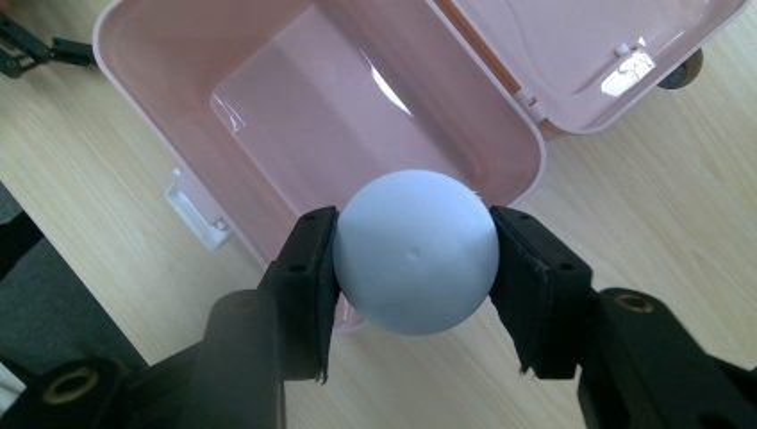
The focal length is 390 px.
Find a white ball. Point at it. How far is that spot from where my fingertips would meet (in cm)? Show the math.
Where the fingertips would meet: at (408, 236), depth: about 11.2 cm
White ball: at (416, 243), depth: about 8.5 cm
Forward = object depth - fingertip depth = 8.5 - 11.2 = -2.7 cm
Right of the fingertips: about 0.0 cm
Down from the fingertips: about 0.0 cm
Distance = sqrt(forward^2 + right^2 + down^2) = sqrt((-2.7)^2 + 0.0^2 + 0.0^2) = 2.7 cm
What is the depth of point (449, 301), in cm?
8.4
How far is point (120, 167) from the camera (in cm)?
33.4
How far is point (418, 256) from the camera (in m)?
0.084
